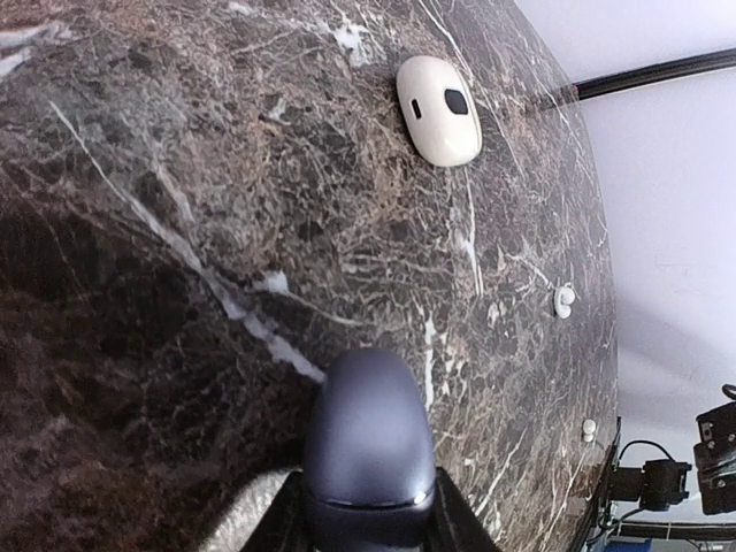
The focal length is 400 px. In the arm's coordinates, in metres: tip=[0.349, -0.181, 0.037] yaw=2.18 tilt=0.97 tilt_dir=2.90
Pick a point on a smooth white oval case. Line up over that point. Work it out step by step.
Smooth white oval case: pixel (435, 100)
Where the gripper would land: (301, 465)
Offset right in the image ≈ 0.051 m
Offset up in the image ≈ 0.135 m
Image right, in the arm's axes = (cos(yaw), sin(yaw)) = (cos(2.18), sin(2.18)) = (-0.572, 0.820)
Image up, in the arm's axes = (-sin(yaw), cos(yaw)) = (-0.820, -0.572)
Move = offset right · image right + offset up · image up = 0.051 · (-0.572, 0.820) + 0.135 · (-0.820, -0.572) = (-0.140, -0.035) m
Goal = tip + move = (0.349, -0.181) + (-0.140, -0.035) = (0.209, -0.216) m
Distance to move = √((-0.140)² + (-0.035)²) = 0.144 m
Lined up before the move (within 0.02 m)? 0.144 ≥ 0.02, so no
